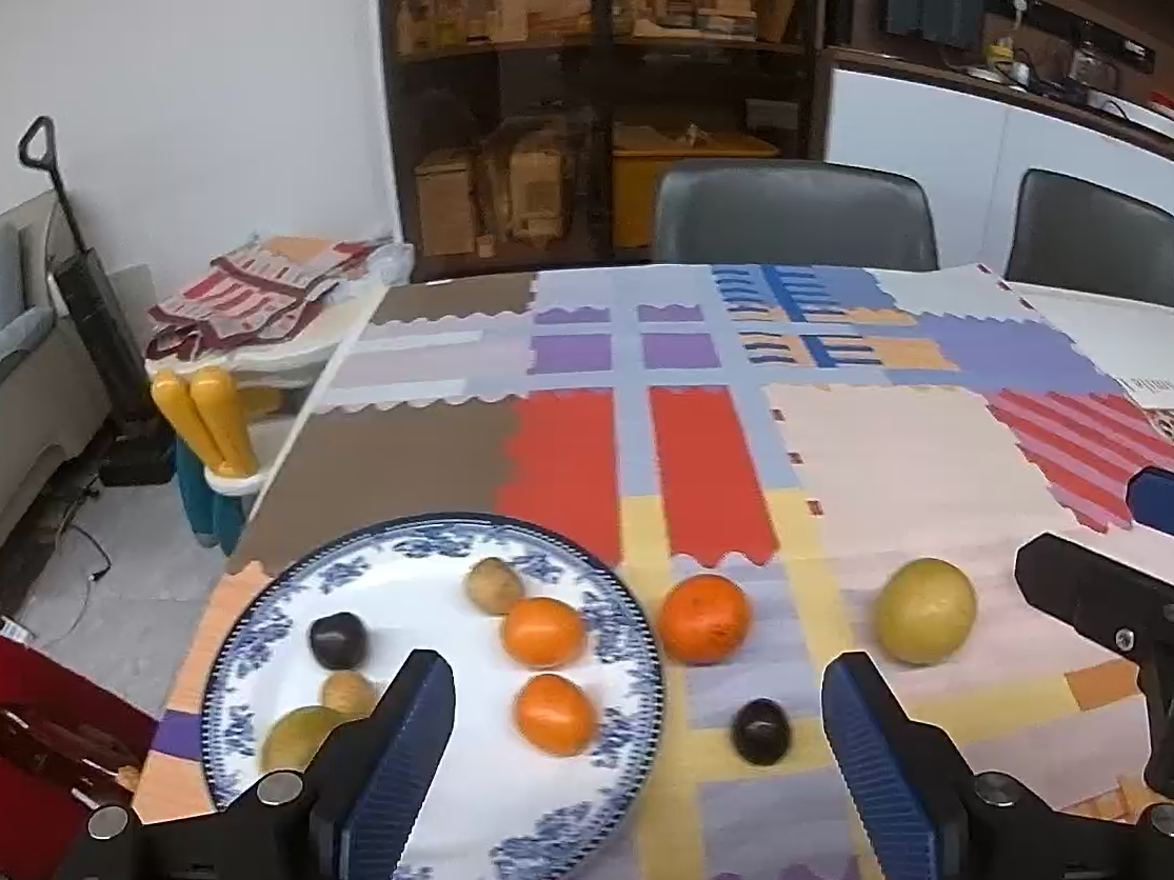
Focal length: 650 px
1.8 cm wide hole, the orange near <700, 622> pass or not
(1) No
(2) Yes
1
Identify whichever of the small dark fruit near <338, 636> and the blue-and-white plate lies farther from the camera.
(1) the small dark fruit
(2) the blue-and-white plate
1
